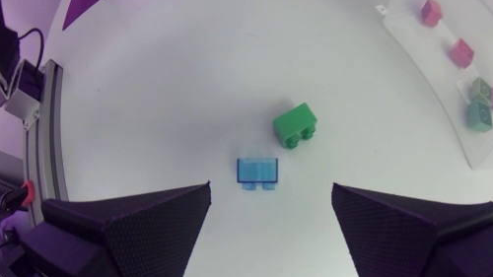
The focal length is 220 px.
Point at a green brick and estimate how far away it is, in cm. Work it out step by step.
Location: (296, 126)
Opposite edges: (277, 137), (314, 114)
Size in pixels = √((314 - 277)² + (137 - 114)²) = 44 px
True size ≈ 3.5 cm
Distance = focal length × true size / size in pixels = 220 × 3.5 / 44 = 17.5 cm
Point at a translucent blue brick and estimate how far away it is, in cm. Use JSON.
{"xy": [259, 171], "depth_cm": 17.0}
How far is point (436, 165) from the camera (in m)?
0.193
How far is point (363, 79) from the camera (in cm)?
22.5
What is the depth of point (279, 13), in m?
0.257
